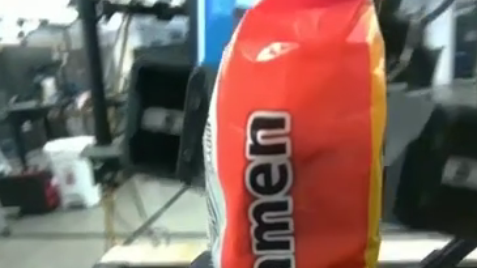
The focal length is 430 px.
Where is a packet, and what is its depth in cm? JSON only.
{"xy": [298, 192], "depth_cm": 7.3}
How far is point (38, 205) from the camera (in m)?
3.844
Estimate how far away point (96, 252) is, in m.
2.982
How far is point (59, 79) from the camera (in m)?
4.241
